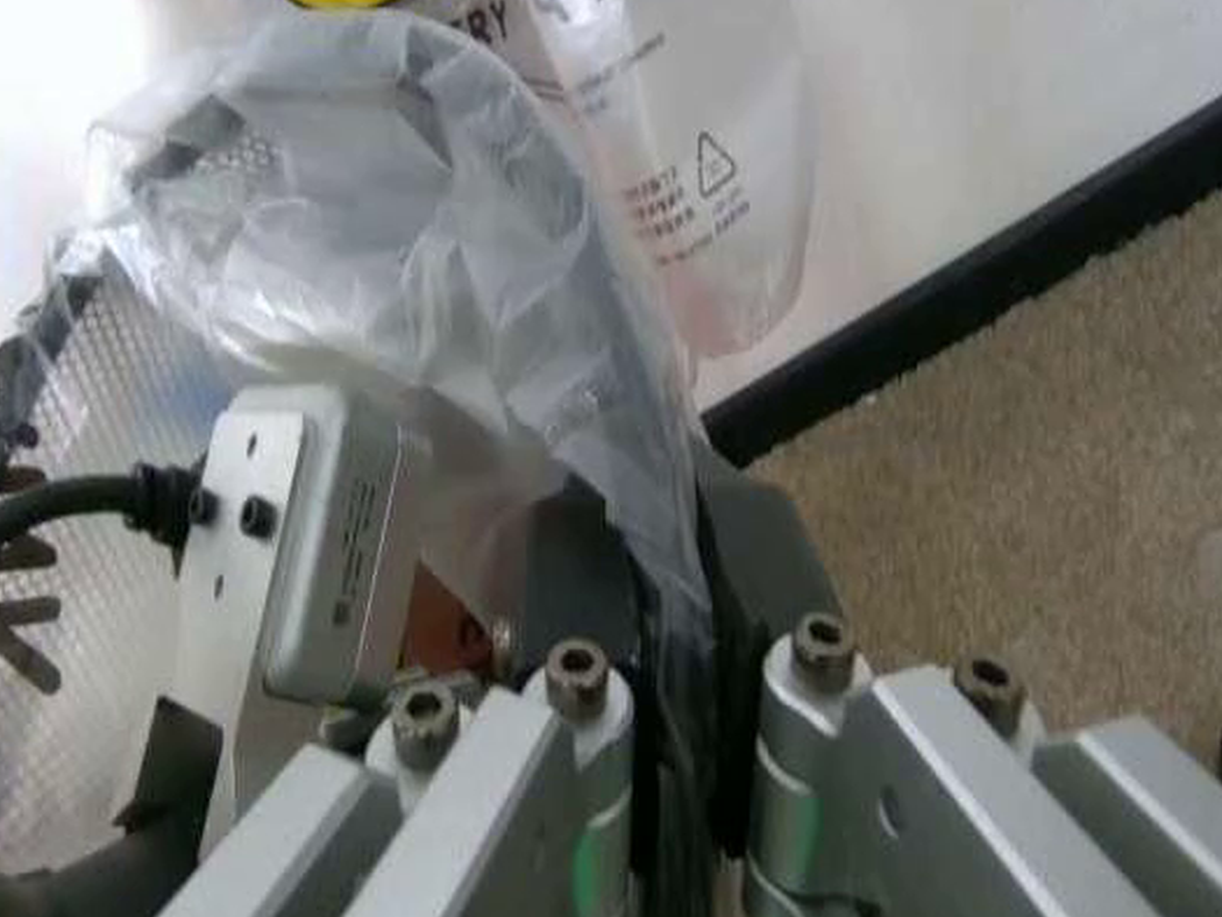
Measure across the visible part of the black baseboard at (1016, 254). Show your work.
True size ≈ 4.3 cm
Endpoints: (1003, 232), (1039, 292)
Size in the image = sqrt((1039 - 1003)^2 + (292 - 232)^2) = 70 px
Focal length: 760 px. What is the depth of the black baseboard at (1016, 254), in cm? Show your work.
Depth = focal length * true size / size in the image = 760 * 4.3 / 70 = 46.7 cm
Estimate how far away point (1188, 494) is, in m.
0.40
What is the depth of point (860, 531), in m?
0.49
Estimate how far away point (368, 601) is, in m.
0.14
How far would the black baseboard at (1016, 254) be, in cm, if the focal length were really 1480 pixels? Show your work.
Depth = focal length * true size / size in the image = 1480 * 4.3 / 70 = 90.9 cm
